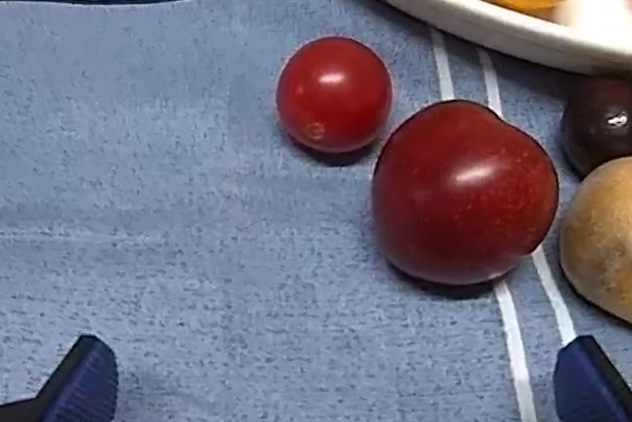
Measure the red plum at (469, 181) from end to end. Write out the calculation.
True span ≈ 4.0 cm
Endpoints: (406, 276), (509, 123)
Span in pixels = √((509 - 406)² + (276 - 123)²) = 184 px
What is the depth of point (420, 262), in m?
0.133
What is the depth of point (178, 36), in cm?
19.9
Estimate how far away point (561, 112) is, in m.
0.182
